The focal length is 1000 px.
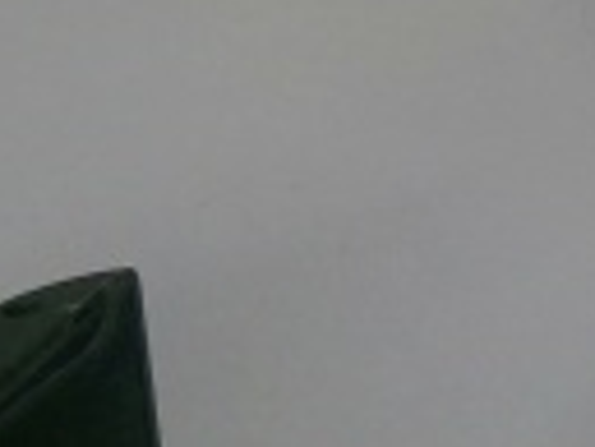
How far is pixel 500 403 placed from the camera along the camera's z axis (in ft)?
0.533

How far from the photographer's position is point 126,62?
22.6 centimetres

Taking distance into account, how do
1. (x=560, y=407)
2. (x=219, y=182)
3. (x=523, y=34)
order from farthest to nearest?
(x=523, y=34)
(x=219, y=182)
(x=560, y=407)

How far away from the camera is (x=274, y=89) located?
0.218m

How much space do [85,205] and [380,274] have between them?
0.056 metres

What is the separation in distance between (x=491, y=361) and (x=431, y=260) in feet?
0.081

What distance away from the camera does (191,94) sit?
0.218 meters

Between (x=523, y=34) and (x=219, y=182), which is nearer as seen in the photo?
(x=219, y=182)

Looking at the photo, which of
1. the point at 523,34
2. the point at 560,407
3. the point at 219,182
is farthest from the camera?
the point at 523,34

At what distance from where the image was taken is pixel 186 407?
0.166m

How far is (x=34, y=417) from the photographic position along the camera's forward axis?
0.245 ft

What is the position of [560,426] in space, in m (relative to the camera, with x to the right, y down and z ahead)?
(0.043, 0.033, 0.158)

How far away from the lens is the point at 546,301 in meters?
0.176

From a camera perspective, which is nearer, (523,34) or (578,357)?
(578,357)

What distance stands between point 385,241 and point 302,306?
0.82 inches

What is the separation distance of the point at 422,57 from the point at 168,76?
2.13 inches

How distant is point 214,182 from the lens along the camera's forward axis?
0.200 m

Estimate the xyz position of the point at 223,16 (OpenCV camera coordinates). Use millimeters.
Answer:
(-15, -47, 236)

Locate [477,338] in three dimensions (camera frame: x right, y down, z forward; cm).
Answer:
(3.1, 2.0, 17.1)

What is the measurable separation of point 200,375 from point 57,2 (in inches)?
4.26

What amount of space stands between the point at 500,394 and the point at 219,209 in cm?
6.5

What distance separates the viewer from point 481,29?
23.1 cm
